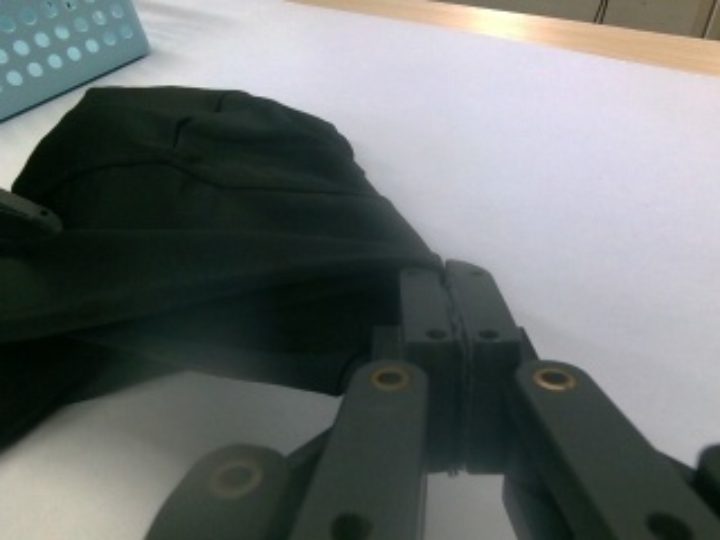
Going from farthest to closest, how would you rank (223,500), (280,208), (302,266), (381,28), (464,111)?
(381,28) > (464,111) > (280,208) > (302,266) > (223,500)

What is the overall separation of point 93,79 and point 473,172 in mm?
326

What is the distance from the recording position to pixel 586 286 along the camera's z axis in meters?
0.18

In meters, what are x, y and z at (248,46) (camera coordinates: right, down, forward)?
(-0.090, -0.183, 0.405)

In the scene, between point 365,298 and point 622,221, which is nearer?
point 365,298

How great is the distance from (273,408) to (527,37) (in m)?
0.36

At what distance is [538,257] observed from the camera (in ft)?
0.65

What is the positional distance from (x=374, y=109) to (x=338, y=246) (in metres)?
0.17

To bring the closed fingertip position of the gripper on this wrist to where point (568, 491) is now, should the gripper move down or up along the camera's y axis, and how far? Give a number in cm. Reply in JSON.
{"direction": "down", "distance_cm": 1.8}

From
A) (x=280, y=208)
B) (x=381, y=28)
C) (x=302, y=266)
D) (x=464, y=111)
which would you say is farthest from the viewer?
(x=381, y=28)

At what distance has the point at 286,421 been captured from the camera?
6.69 inches

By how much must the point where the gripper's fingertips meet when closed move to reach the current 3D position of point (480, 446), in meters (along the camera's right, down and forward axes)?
(0.003, 0.023, -0.031)

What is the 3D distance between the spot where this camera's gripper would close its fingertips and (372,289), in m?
0.05

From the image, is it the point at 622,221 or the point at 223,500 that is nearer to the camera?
the point at 223,500

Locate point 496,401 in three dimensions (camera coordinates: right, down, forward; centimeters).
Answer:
(2.2, 2.2, 7.9)

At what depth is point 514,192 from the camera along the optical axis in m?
0.23

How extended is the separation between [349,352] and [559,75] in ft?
0.79

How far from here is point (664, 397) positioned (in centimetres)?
15.0

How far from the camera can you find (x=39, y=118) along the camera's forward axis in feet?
1.21

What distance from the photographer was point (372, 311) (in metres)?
0.16

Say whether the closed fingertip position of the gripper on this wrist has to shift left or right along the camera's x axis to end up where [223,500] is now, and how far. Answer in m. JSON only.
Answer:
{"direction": "left", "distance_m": 0.032}

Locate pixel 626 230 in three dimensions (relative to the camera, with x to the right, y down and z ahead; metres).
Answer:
(0.114, -0.017, 0.201)

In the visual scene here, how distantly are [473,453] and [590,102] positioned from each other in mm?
257

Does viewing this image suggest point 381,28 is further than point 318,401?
Yes

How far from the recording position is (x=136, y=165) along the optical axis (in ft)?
0.65

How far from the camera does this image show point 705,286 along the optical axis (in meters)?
0.17

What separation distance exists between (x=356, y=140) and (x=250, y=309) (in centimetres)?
15.2
